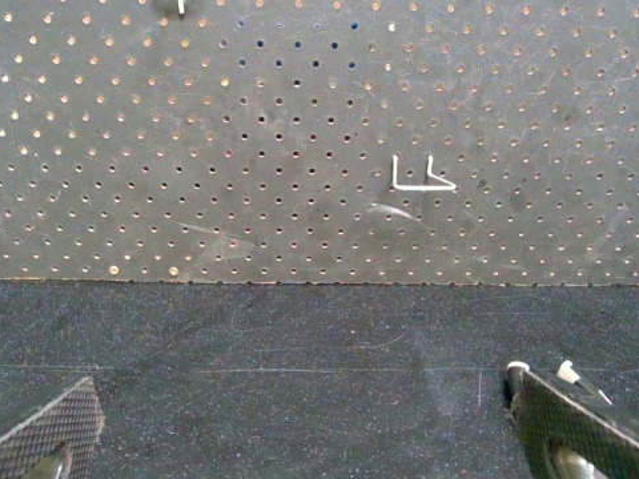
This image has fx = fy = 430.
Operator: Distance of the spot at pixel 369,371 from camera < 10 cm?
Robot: No
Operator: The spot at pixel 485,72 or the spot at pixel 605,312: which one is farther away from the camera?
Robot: The spot at pixel 605,312
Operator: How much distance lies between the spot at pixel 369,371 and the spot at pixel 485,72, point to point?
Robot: About 23.2 cm
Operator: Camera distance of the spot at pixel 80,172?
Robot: About 33.0 cm
